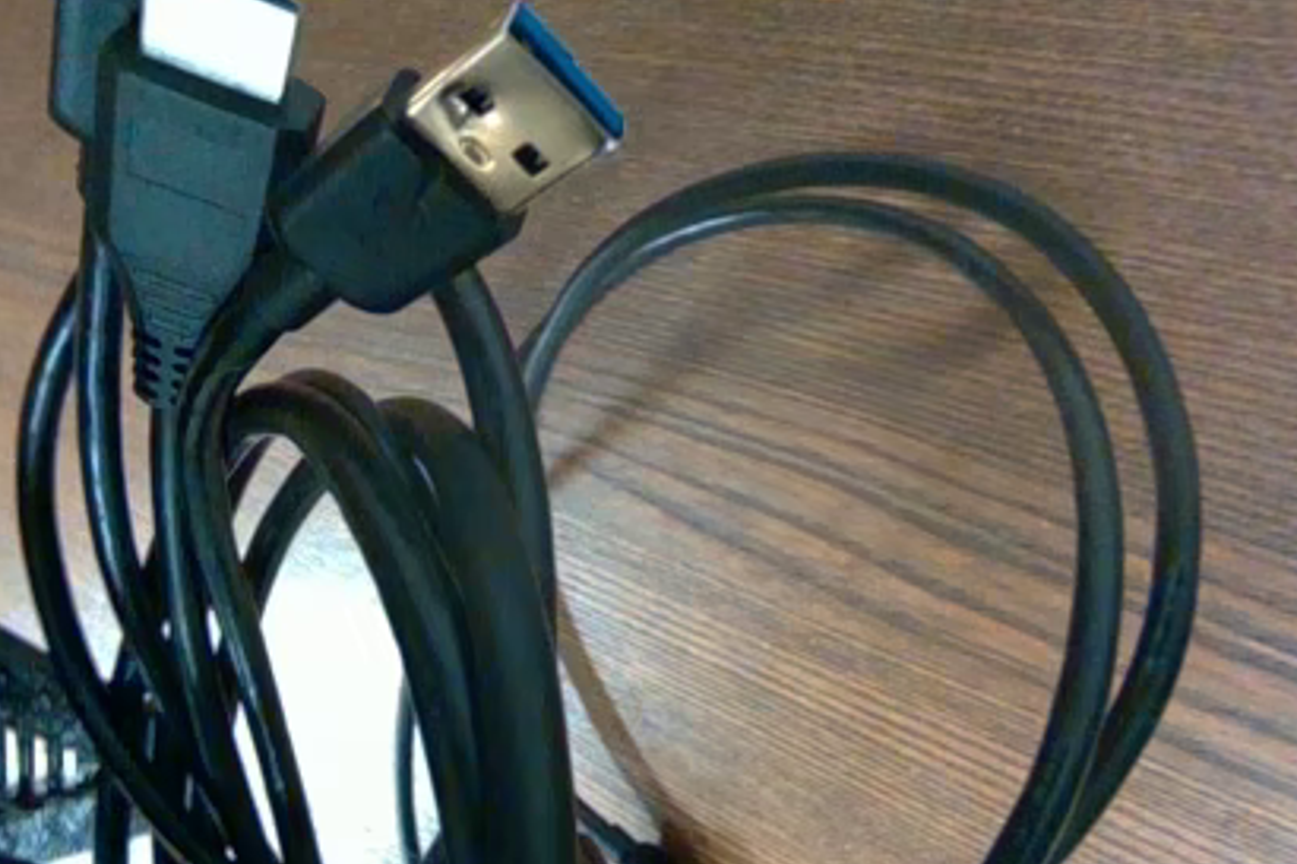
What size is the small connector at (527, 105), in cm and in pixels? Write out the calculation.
True size ≈ 1.5 cm
Opposite edges: (456, 167), (576, 64)
Size in the image = √((576 - 456)² + (167 - 64)²) = 158 px
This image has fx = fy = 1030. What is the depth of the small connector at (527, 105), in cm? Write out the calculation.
Distance = focal length × true size / size in the image = 1030 × 1.5 / 158 = 9.8 cm
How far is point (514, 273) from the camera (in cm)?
26.2
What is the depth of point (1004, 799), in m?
0.206
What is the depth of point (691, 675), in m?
0.245
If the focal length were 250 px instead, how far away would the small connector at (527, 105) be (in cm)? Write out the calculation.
Distance = focal length × true size / size in the image = 250 × 1.5 / 158 = 2.4 cm
